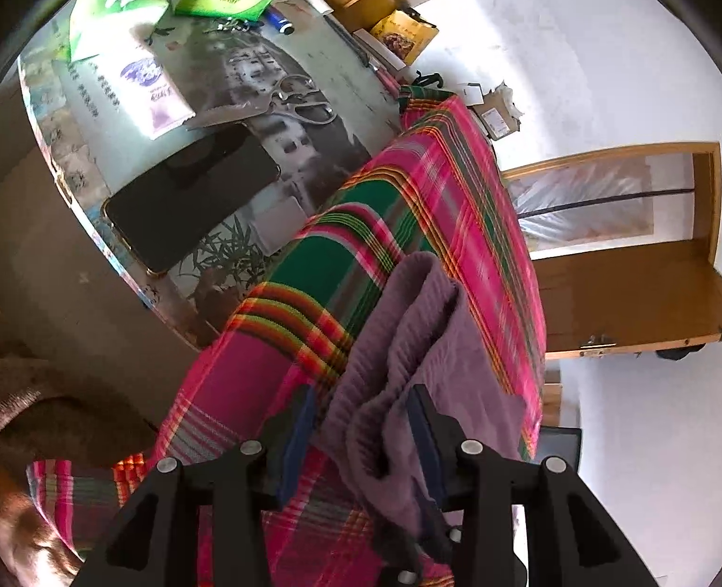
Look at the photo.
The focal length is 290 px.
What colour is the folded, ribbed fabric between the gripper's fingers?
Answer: Dusty purple
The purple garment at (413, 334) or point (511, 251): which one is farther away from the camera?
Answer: Point (511, 251).
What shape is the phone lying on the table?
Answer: A rectangle with rounded corners
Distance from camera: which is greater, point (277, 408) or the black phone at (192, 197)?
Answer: The black phone at (192, 197).
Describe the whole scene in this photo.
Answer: A gripper's dark fingers reach over a folded, ribbed piece of fabric lying on a brightly checked cloth. Beside it is a table surface with a phone, scissors, a tube and other small items. A pale wall and a wooden-framed door or cabinet with a clear panel are in the background.
